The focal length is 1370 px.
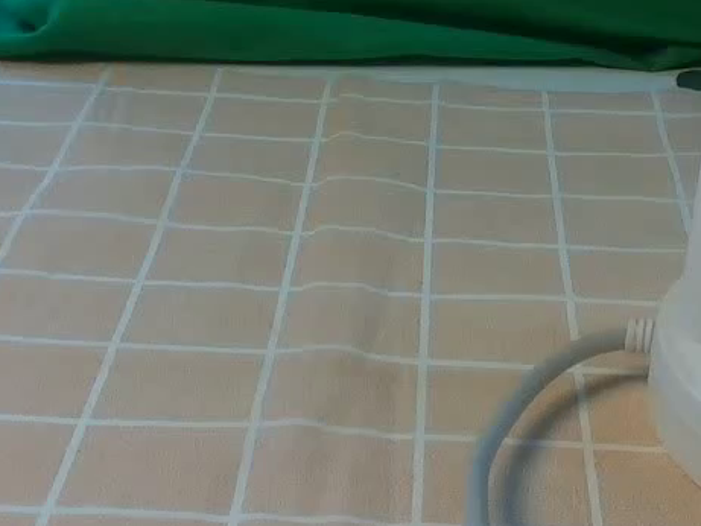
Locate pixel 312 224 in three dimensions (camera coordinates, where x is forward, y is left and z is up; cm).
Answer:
(50.5, 1.4, 1.4)

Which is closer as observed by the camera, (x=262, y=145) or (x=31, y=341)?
(x=31, y=341)

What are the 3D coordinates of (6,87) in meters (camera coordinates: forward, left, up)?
(0.612, 0.146, 0.074)

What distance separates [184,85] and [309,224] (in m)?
0.138

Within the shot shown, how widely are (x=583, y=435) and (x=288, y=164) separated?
20.2 centimetres

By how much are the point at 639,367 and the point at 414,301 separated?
80 millimetres

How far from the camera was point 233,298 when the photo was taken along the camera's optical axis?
0.458m

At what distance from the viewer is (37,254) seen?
0.484 metres

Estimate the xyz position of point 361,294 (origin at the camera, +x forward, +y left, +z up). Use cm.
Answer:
(46.2, -0.4, -1.0)

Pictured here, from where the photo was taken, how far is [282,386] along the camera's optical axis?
0.414m

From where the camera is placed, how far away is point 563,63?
25.46 inches

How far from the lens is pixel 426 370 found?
42.2 cm

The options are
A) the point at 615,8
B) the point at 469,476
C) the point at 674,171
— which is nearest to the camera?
the point at 469,476

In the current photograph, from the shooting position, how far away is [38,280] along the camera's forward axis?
1.541ft

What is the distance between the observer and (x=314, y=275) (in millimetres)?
472

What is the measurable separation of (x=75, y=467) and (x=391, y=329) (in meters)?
0.114

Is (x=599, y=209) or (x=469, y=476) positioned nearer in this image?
(x=469, y=476)

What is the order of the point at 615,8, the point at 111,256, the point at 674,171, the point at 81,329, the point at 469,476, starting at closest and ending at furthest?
the point at 469,476, the point at 81,329, the point at 111,256, the point at 674,171, the point at 615,8

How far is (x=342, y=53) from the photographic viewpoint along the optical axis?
0.640 metres

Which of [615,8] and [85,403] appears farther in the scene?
[615,8]

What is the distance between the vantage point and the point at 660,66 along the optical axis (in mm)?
642

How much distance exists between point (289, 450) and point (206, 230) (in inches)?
5.31

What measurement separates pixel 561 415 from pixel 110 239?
0.181 meters
